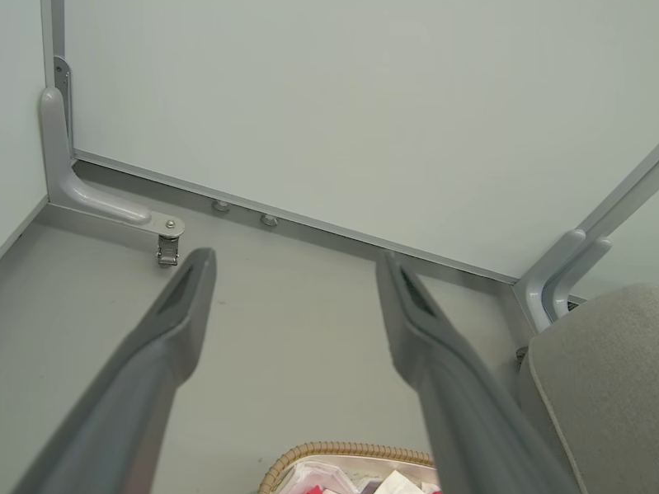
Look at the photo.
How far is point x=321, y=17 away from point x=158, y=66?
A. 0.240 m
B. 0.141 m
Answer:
A.
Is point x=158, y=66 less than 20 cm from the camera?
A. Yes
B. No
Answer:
B.
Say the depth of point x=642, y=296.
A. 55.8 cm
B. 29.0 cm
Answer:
A.
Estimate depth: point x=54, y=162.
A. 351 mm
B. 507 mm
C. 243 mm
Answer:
B.
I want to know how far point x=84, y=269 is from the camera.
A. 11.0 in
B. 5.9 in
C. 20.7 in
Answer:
C.
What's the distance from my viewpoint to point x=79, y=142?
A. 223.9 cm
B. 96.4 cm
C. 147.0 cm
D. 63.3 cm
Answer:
D.
